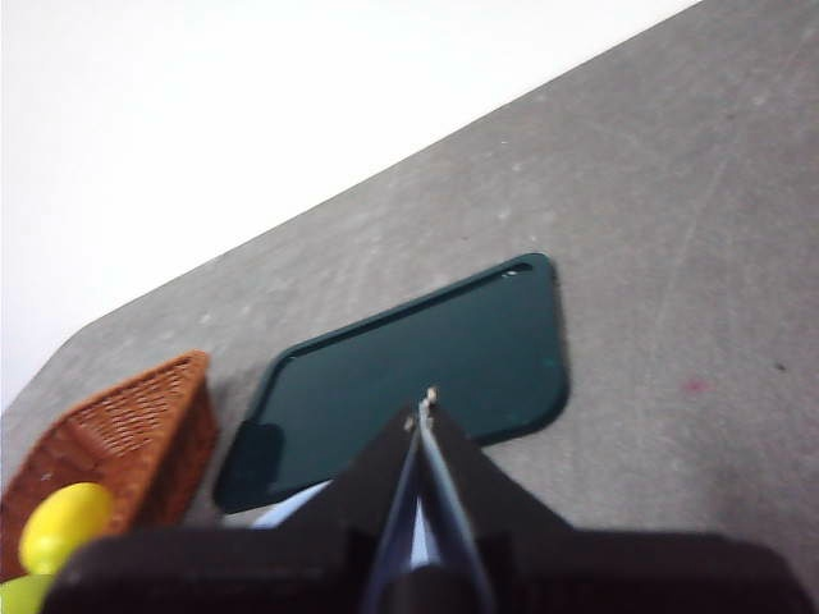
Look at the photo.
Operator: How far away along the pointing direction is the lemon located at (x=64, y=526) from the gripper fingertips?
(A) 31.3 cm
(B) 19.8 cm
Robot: B
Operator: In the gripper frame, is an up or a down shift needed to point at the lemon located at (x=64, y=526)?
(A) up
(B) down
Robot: B
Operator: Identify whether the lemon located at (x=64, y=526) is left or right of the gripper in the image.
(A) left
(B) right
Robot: A
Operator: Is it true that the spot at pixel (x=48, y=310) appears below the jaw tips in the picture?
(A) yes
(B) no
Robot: B
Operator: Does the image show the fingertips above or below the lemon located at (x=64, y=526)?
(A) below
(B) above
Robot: B
